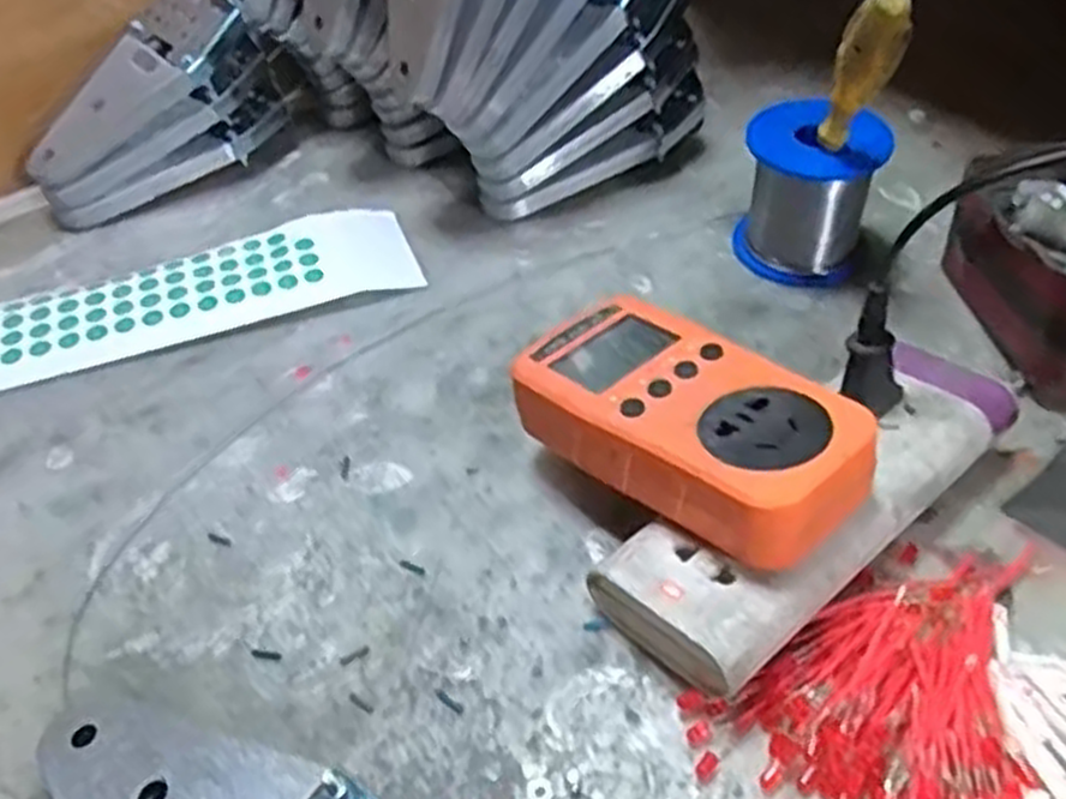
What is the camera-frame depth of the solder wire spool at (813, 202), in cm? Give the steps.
Edges: (813, 98), (813, 280)
Physical span across the line of sight ≈ 8.9 cm
Span in pixels = 280 - 98 = 182 px
Focal length ≈ 940 px
Distance from the camera = focal length * physical span / span in pixels = 940 * 8.9 / 182 = 46.0 cm
